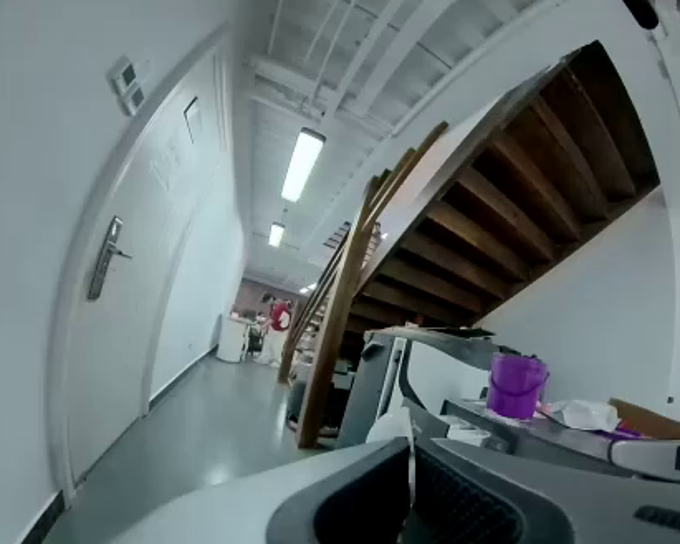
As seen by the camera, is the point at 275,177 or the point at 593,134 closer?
the point at 593,134

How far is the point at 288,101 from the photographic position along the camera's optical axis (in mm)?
1831

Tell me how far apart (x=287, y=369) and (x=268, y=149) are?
290.8 cm

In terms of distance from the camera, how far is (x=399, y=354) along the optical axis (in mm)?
1057

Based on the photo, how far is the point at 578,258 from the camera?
4.510 ft

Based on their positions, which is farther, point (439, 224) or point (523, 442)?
point (439, 224)

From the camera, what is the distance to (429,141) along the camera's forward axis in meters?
1.561

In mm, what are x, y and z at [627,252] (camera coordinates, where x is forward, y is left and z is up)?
(1023, -1935, 248)

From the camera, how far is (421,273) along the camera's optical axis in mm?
1952

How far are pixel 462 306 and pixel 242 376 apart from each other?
10.068ft

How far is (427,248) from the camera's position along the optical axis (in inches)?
67.40

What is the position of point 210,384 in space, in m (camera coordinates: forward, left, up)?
(2.662, 1.541, -1.220)

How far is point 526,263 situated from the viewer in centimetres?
175.1

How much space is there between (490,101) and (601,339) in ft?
5.562

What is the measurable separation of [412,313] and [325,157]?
1.853 meters

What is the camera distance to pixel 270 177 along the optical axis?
11.054ft

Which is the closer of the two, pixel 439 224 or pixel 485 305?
pixel 439 224

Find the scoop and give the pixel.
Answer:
(402, 427)
